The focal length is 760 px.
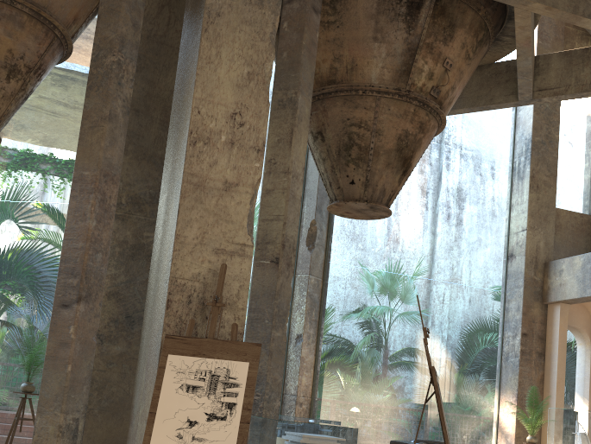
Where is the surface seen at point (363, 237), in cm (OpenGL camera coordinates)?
(481, -116, -5371)

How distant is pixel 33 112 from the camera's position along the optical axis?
46347 millimetres

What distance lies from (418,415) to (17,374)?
2459 centimetres

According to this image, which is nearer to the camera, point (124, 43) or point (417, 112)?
point (124, 43)

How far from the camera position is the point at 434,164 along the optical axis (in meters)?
56.7

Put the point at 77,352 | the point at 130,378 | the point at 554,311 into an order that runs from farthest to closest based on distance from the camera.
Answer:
the point at 554,311 > the point at 130,378 > the point at 77,352

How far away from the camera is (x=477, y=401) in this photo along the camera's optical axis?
49134 millimetres

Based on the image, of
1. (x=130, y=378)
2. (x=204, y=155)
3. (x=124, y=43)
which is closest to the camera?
(x=204, y=155)

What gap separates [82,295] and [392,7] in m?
4.81

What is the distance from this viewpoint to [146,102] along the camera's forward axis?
9.52 m

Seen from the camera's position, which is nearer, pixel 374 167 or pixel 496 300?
pixel 374 167

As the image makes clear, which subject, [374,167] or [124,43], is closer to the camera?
[124,43]

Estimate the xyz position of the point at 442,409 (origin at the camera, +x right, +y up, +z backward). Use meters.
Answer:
(1.07, -1.37, -5.47)

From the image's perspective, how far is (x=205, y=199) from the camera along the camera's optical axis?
19.2 ft

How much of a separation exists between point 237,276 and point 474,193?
53614 mm

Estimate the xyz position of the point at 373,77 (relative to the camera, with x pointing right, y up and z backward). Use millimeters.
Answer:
(905, 1677, -9052)

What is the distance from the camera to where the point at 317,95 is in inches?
368

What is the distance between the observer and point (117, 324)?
915 cm

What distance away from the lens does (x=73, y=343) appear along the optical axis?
21.9 ft

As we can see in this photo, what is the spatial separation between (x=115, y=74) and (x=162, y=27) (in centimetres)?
272

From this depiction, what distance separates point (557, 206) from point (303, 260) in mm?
51374

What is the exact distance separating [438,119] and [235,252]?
183 inches

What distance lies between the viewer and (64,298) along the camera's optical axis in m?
6.82
